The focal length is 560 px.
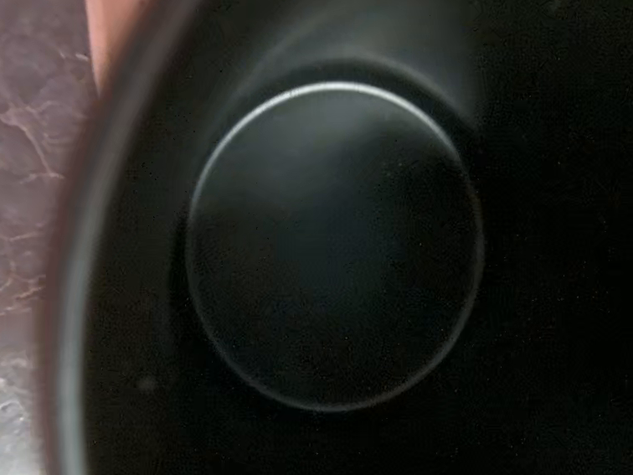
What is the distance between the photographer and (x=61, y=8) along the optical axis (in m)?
0.12

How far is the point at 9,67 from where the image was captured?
0.12 metres

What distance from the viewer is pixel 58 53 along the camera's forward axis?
0.407 feet

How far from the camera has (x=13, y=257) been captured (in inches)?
4.92

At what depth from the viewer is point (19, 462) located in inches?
5.03

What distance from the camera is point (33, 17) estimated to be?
12.3cm

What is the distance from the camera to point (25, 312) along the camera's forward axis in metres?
0.13
